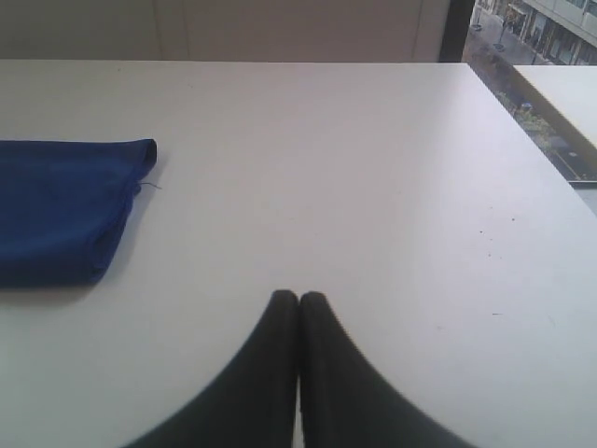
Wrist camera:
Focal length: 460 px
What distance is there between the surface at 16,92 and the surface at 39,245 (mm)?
~365 mm
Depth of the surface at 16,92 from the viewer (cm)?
~60.1 cm
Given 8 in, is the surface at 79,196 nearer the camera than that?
no
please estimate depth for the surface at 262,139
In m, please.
~0.503 m
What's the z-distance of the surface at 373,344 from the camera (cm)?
~28.9 cm
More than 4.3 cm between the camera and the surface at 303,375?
yes
